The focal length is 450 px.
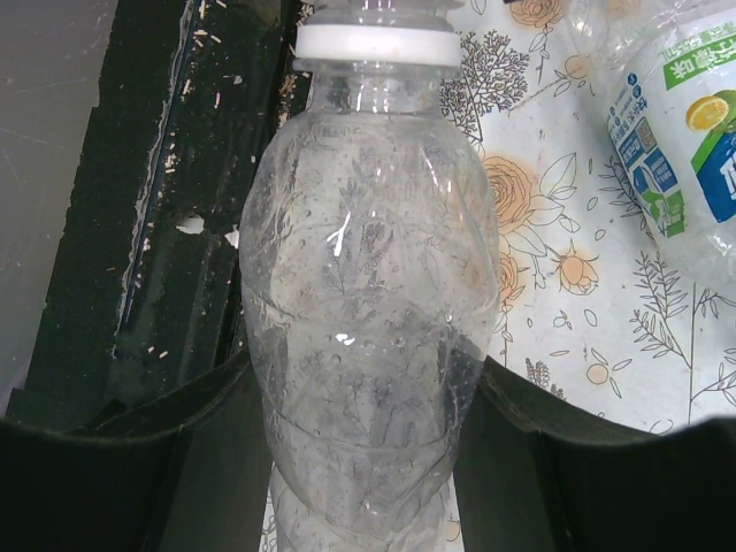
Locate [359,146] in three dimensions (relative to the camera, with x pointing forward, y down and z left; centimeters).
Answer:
(7.6, -2.3, 0.2)

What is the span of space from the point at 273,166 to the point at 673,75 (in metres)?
0.15

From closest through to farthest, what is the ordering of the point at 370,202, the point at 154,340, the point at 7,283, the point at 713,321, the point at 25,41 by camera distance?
1. the point at 370,202
2. the point at 713,321
3. the point at 154,340
4. the point at 7,283
5. the point at 25,41

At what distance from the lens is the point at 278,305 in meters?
0.08

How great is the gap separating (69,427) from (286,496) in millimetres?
222

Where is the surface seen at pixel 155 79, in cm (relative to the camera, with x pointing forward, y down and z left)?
(27.5, -12.4, 13.1)

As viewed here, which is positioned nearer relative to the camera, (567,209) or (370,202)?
(370,202)

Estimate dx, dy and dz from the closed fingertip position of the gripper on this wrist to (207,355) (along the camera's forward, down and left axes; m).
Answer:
(0.100, 0.022, 0.087)

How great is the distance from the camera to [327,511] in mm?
92

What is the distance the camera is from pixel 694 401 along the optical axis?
195 millimetres

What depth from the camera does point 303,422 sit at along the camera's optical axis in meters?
0.09

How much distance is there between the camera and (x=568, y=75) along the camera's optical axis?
0.23 metres

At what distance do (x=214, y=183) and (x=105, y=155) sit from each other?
0.08 m

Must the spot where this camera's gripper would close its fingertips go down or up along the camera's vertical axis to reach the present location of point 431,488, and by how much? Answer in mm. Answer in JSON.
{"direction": "down", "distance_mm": 24}

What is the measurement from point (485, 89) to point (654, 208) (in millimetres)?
102

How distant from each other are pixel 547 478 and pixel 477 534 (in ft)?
0.16

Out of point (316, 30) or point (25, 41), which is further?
point (25, 41)

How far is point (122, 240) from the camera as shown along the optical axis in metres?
0.26

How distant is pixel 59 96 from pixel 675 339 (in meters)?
0.38

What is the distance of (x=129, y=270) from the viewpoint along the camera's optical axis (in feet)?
0.86

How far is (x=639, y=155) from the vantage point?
0.596 feet

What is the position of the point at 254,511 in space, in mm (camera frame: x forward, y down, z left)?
(107, 55, 27)

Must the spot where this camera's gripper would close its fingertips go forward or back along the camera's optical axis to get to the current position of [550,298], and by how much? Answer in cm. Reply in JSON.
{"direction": "forward", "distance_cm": 6.3}

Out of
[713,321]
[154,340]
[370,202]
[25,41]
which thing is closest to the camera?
[370,202]

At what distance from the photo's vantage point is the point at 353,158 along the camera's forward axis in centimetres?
7.6

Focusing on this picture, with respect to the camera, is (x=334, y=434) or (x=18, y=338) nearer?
(x=334, y=434)

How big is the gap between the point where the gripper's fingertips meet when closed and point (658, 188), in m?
0.13
